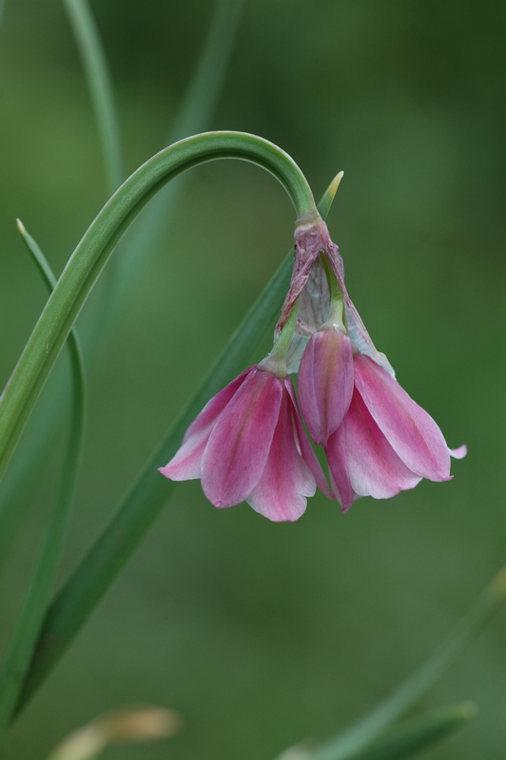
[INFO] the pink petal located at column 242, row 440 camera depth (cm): 13.1
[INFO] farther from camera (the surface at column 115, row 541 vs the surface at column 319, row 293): surface at column 115, row 541
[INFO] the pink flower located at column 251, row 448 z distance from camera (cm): 13.1
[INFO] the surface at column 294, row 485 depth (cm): 13.3
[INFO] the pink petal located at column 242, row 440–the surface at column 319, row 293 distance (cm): 1.9
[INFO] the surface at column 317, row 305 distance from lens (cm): 13.7
